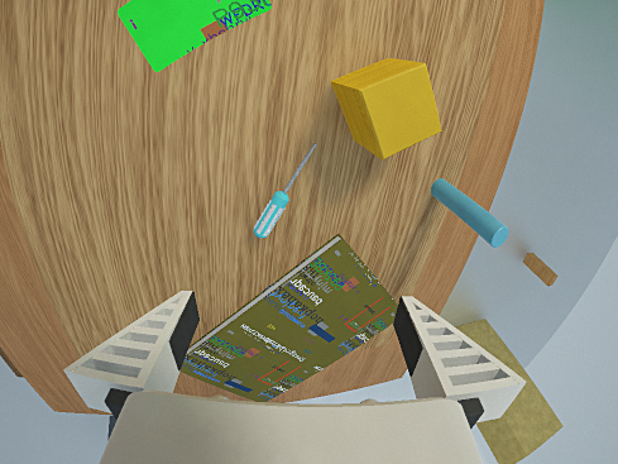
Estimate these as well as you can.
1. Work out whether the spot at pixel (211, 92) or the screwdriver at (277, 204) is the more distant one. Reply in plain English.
Between the spot at pixel (211, 92) and the screwdriver at (277, 204), the more distant from the lens is the screwdriver at (277, 204).
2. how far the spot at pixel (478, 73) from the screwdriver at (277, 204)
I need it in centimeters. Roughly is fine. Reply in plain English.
Straight-line distance, the spot at pixel (478, 73) to the screwdriver at (277, 204): 21 cm.
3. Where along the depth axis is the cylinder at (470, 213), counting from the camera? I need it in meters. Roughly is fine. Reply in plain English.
The cylinder at (470, 213) sits 0.23 m from the camera.
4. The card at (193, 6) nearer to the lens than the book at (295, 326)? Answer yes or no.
yes
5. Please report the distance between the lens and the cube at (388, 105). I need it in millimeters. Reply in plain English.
The cube at (388, 105) appears at a camera distance of 173 mm.
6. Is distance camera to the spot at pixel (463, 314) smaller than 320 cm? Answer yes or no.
yes
